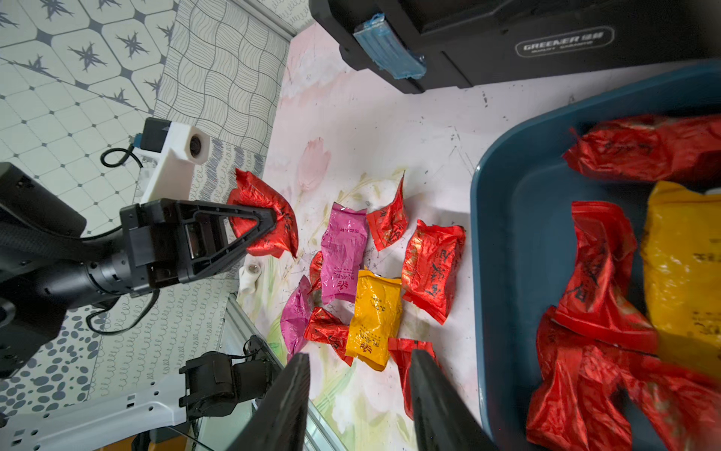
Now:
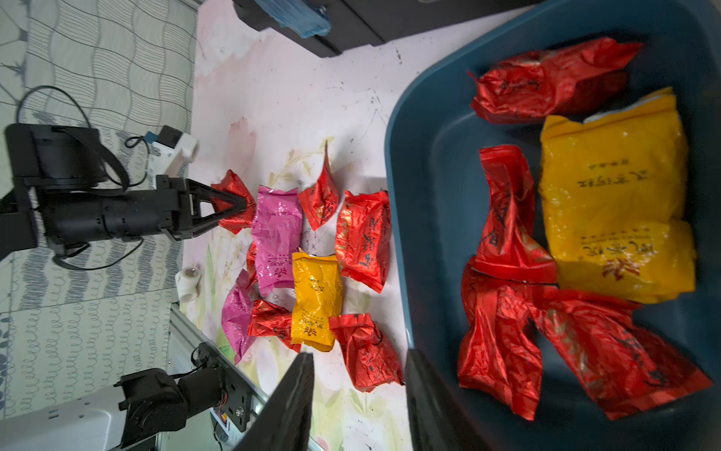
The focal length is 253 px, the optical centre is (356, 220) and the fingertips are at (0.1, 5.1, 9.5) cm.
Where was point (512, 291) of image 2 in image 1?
[600, 352]
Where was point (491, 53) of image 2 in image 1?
[598, 113]
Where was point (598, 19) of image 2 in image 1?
out of view
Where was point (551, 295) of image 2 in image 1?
[652, 367]
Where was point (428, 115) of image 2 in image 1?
[516, 162]
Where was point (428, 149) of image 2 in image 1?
[510, 192]
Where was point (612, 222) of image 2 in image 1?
out of view
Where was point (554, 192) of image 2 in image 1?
[662, 259]
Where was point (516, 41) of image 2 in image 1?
[629, 104]
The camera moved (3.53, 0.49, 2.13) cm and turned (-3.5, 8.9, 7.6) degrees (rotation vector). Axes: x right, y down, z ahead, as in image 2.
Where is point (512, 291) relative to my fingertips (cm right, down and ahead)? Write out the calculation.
Match in image 1: (600, 352)
Lens distortion: small
With the camera's turn undone = (600, 352) rotated by (3.5, -8.9, -7.6) degrees = (541, 292)
Disparity in x = 541 - 512 = 29 px
Pixels from centre = 541 - 356 = 185 px
Depth = (focal length * move right - pixels from centre * move ahead) / disparity = (253 * 3.53 - 185 * 2.13) / 29 = (893.09 - 394.05) / 29 = 499.04 / 29 = 17.2 cm
Right of the camera ≈ 10.6 cm
Down from the camera ≈ 4.5 cm
Offset = (right, down, depth) - fingertips = (10.6, 4.5, 17.2) - (0.1, 5.1, 9.5) = (10.5, -0.6, 7.7) cm
Would closing now pinch that exact spot? no
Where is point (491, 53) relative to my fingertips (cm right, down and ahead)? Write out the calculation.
Match in image 1: (598, 113)
Lens distortion: small
With the camera's turn undone = (598, 113) rotated by (3.5, -8.9, -7.6) degrees = (523, 82)
Disparity in x = 523 - 491 = 32 px
Pixels from centre = 523 - 356 = 167 px
Depth = (focal length * move right - pixels from centre * move ahead) / disparity = (253 * 3.53 - 167 * 2.13) / 32 = (893.09 - 355.71) / 32 = 537.38 / 32 = 16.8 cm
Right of the camera ≈ 9.0 cm
Down from the camera ≈ -10.4 cm
Offset = (right, down, depth) - fingertips = (9.0, -10.4, 16.8) - (0.1, 5.1, 9.5) = (8.9, -15.5, 7.3) cm
Would closing now pinch that exact spot? no
